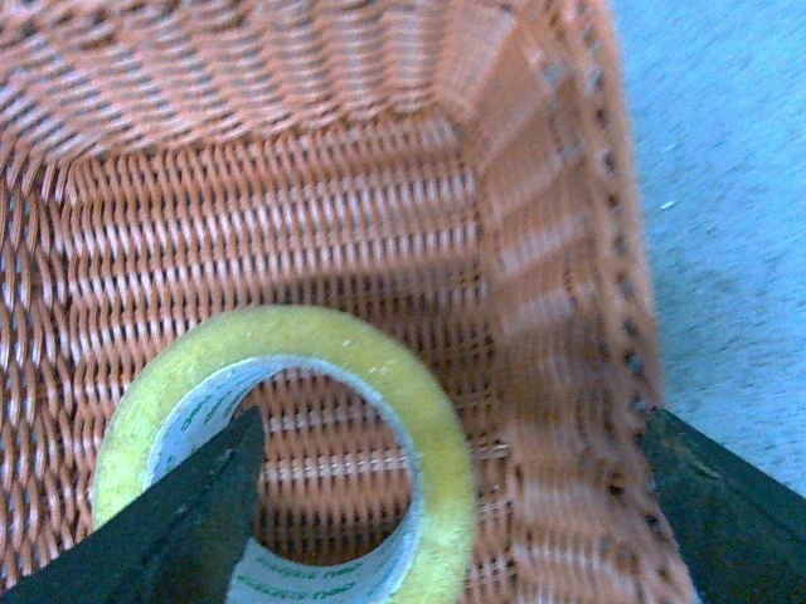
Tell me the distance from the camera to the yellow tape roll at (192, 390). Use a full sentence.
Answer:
The yellow tape roll at (192, 390) is at a depth of 139 mm.
